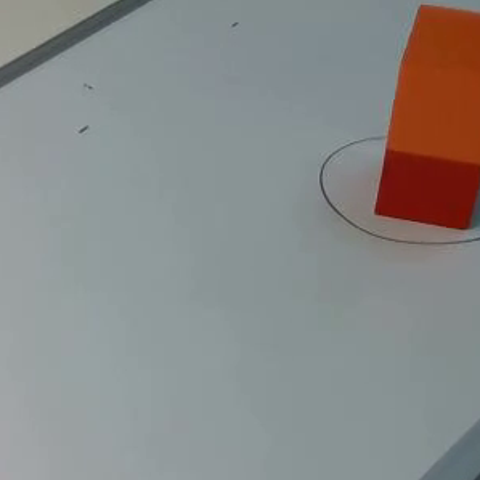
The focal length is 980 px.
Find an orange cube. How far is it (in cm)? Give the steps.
Location: (459, 53)
Endpoints: (428, 222), (467, 12)
Size in pixels = sqrt((467 - 428)^2 + (222 - 12)^2) = 214 px
Actual size ≈ 10.6 cm
Depth = focal length * actual size / size in pixels = 980 * 10.6 / 214 = 48.5 cm
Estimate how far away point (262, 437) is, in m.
0.45
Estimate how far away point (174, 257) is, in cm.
52.4
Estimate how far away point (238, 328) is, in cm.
49.2
